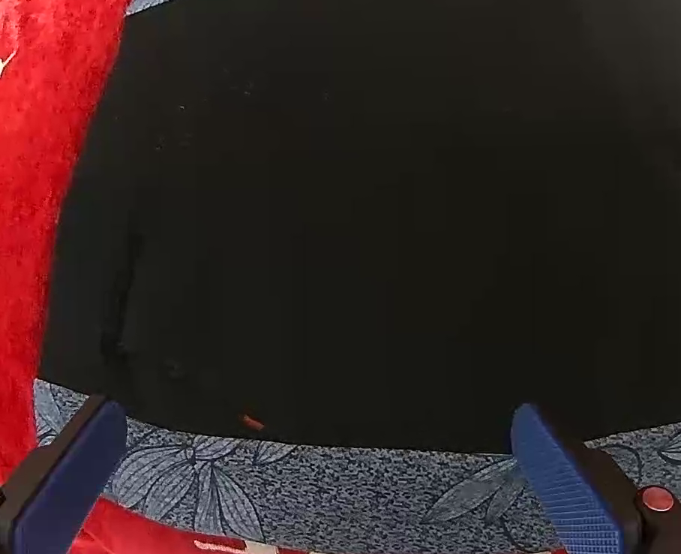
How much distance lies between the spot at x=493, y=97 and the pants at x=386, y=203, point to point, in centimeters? They're about 8.3 cm apart.
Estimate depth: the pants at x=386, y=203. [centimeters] I'd say 20.8 cm.
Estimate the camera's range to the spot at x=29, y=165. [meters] It's about 0.259 m away.
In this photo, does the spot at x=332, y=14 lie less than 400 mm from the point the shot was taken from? yes
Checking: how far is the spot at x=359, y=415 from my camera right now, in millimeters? That's 192 mm.
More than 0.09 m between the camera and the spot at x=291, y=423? yes
